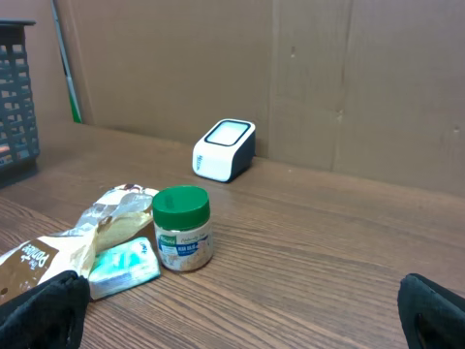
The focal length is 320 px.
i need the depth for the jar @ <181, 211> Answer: 34.1 cm
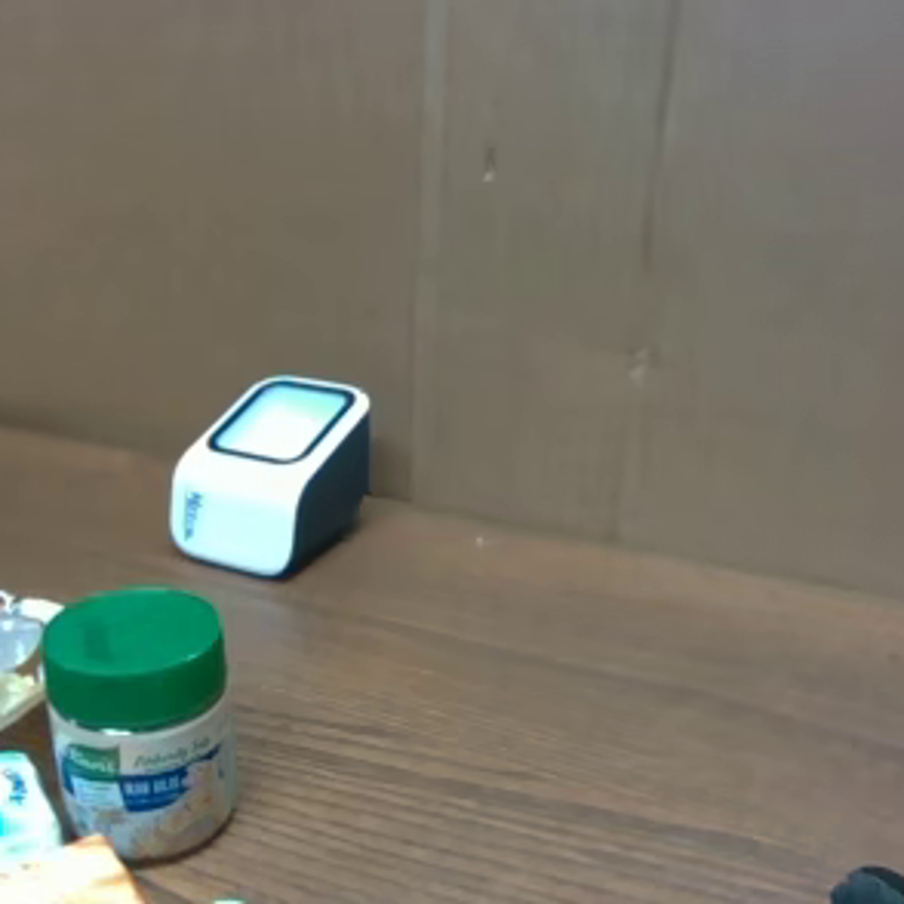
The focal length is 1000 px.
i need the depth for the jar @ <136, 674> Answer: 33.9 cm
